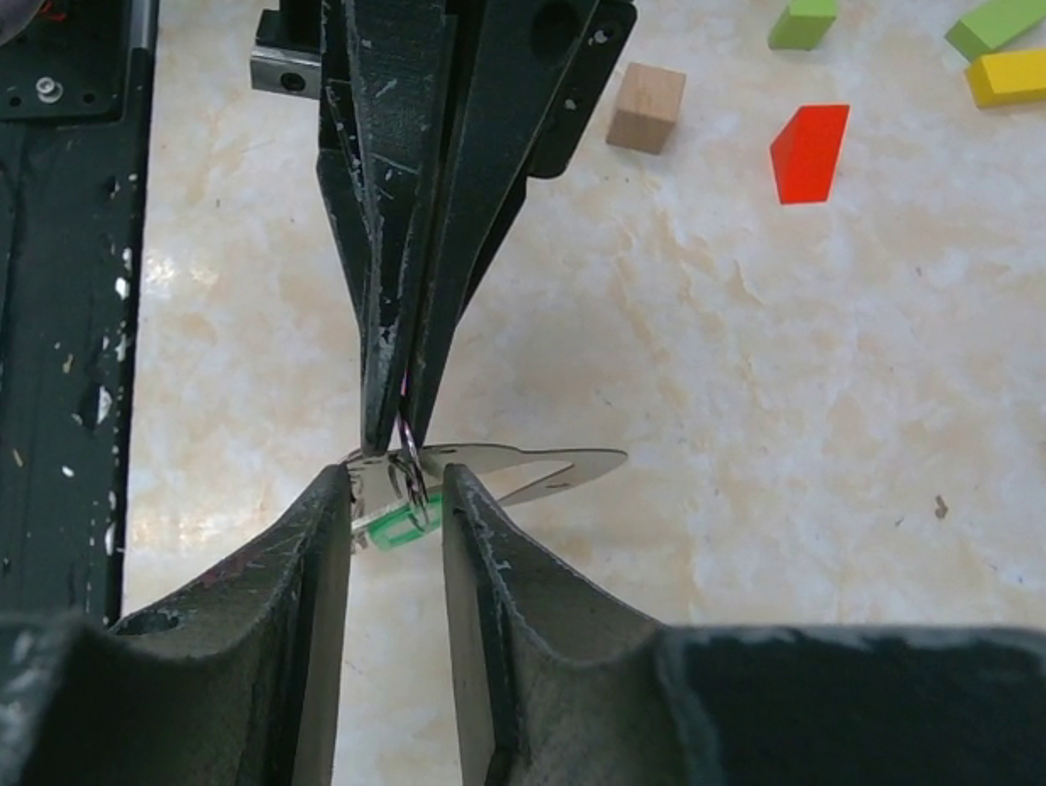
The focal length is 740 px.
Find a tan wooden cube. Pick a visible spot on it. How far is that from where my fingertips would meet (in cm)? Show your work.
Where the fingertips would meet: at (397, 486), depth: about 14.9 cm
Tan wooden cube: at (644, 110), depth: about 36.3 cm
Forward = object depth - fingertip depth = 36.3 - 14.9 = 21.4 cm
Right of the fingertips: about 11.7 cm
Down from the fingertips: about -15.7 cm
Total distance = sqrt(forward^2 + right^2 + down^2) = sqrt(21.4^2 + 11.7^2 + (-15.7)^2) = 29.0 cm
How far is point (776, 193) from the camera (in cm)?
38.3
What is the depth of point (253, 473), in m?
0.348
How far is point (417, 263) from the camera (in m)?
0.129
